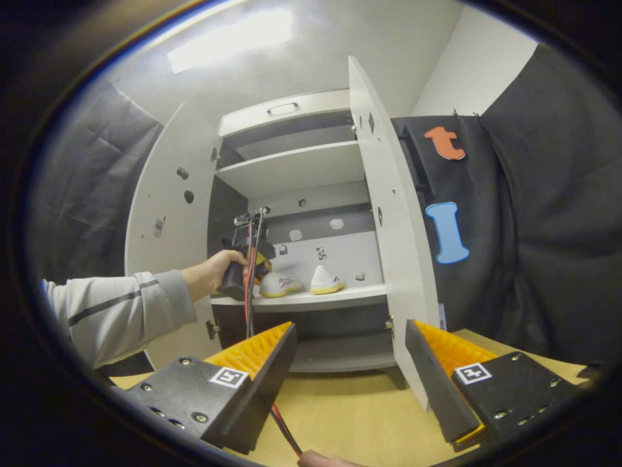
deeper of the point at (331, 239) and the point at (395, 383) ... point at (331, 239)
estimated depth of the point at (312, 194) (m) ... 0.859
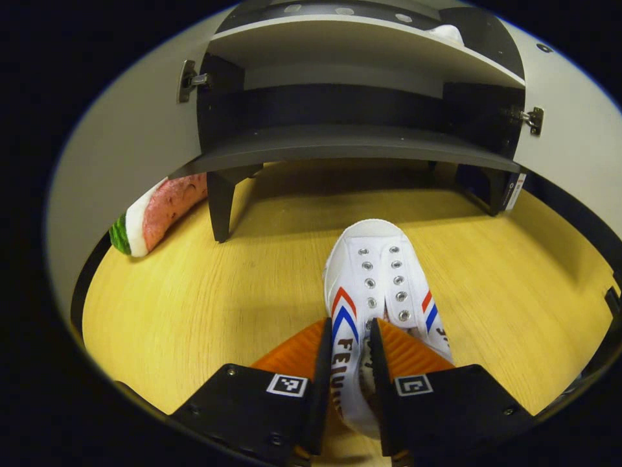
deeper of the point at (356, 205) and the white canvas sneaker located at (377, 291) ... point at (356, 205)
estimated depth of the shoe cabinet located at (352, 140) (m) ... 0.207
